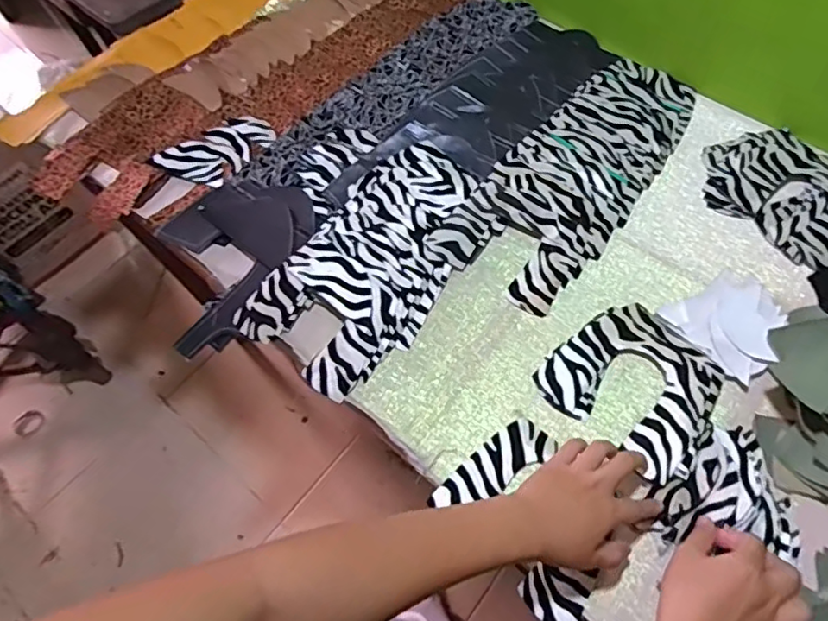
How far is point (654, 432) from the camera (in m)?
0.567
